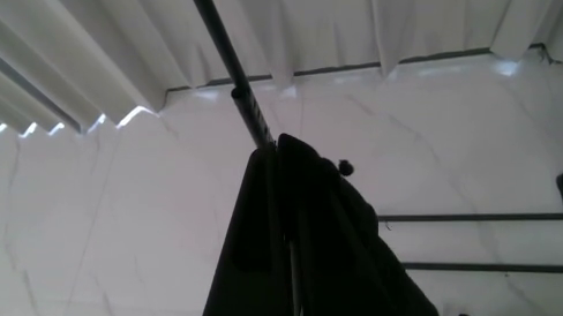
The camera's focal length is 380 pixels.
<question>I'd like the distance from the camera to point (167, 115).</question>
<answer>about 157.0 cm</answer>
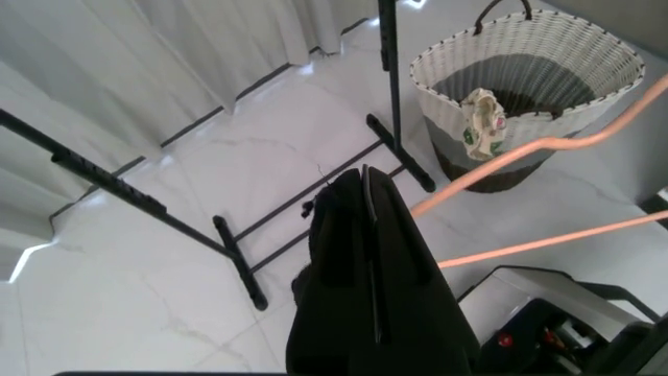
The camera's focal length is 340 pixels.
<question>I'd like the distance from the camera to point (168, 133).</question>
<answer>about 151.0 cm</answer>
